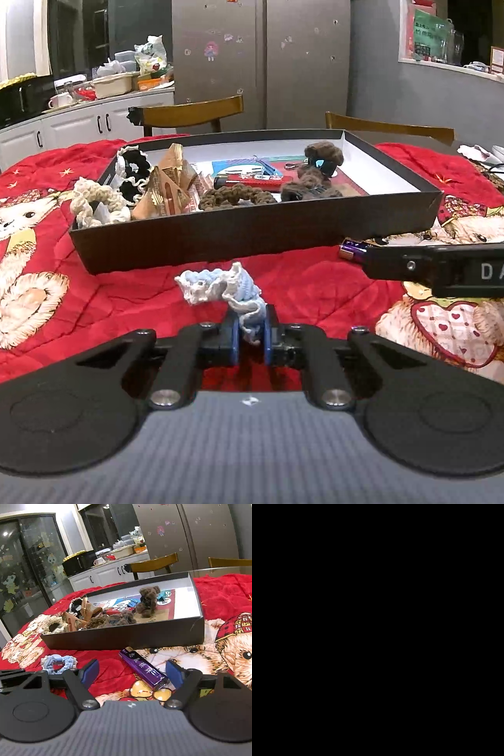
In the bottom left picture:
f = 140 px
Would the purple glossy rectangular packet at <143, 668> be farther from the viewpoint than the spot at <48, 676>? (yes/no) Yes
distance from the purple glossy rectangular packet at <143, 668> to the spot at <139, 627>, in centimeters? Approx. 5.3 centimeters
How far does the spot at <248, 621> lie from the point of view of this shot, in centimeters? Approx. 15.9 centimeters
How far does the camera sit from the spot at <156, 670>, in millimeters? Approx. 154 millimeters
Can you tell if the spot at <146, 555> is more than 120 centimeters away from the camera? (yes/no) Yes
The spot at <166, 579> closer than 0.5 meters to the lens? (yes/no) Yes
